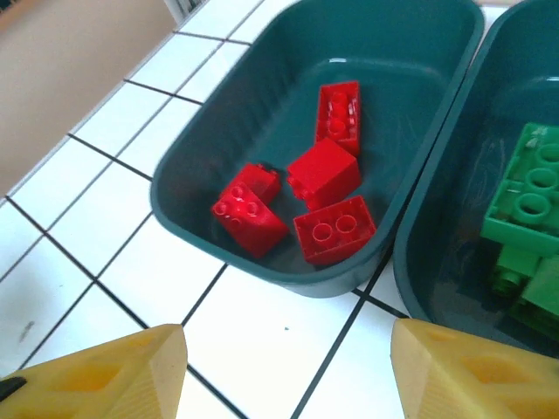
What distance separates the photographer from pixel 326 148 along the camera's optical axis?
0.799 ft

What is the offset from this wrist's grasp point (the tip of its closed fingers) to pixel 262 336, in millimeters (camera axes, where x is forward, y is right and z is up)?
(132, -13, -46)

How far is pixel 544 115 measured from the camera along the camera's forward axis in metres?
0.239

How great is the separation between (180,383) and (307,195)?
164mm

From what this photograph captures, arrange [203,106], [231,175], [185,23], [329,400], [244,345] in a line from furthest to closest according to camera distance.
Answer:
[185,23]
[231,175]
[203,106]
[244,345]
[329,400]

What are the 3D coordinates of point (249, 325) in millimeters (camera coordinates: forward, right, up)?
(231, -20, -75)

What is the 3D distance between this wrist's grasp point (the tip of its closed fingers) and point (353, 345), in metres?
0.128

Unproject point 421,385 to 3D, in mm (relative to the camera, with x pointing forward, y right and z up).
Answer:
(74, 31, -37)

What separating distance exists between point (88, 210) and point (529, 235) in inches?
13.97

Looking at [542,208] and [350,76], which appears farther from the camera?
[350,76]

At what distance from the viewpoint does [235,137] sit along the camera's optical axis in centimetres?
28.8

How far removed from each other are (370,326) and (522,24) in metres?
0.215

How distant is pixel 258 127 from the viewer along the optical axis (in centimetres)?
30.5

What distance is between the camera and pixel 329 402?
19.4 cm

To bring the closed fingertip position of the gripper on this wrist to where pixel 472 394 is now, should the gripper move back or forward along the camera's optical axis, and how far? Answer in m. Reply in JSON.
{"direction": "back", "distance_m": 0.037}

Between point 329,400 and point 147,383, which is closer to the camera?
point 147,383

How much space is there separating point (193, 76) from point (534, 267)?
38.0 cm

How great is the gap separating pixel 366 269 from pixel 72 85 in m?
0.484

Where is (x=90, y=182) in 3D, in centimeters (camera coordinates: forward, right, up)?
(36.3, -20.0, 3.2)

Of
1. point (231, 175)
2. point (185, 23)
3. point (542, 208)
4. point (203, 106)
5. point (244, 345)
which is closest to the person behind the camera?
point (542, 208)

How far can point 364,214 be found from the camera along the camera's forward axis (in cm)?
22.2

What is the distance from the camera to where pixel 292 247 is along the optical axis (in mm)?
248

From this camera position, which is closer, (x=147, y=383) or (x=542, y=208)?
(x=147, y=383)

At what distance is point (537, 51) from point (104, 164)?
39.4 centimetres

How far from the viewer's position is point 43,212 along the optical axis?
0.360 m

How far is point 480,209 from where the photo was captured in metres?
0.219

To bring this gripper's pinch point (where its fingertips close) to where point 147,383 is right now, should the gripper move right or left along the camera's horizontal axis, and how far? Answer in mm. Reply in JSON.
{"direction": "left", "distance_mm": 29}
